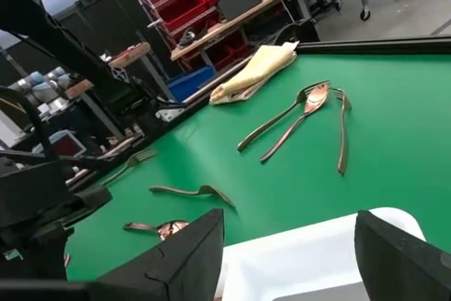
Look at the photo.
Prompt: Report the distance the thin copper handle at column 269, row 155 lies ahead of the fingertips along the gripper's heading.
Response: 11.3 inches

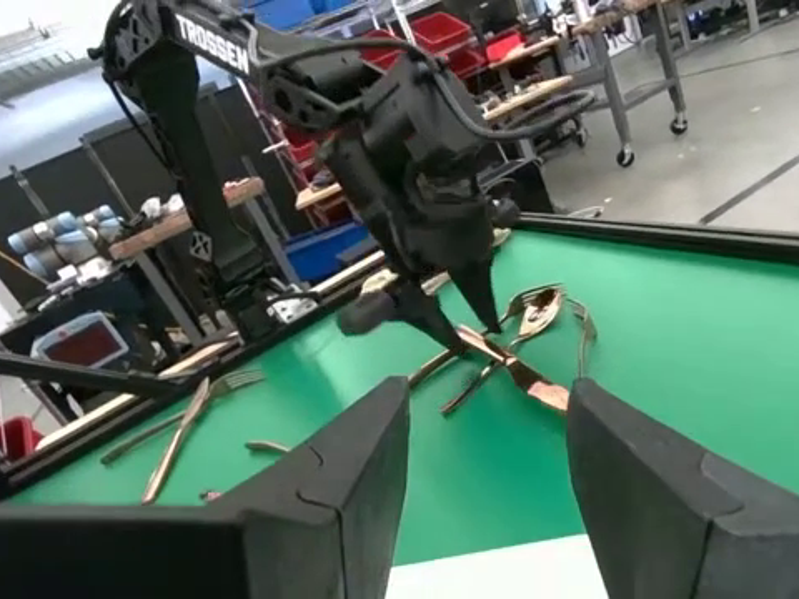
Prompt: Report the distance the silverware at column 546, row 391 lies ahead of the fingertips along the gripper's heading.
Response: 9.4 inches

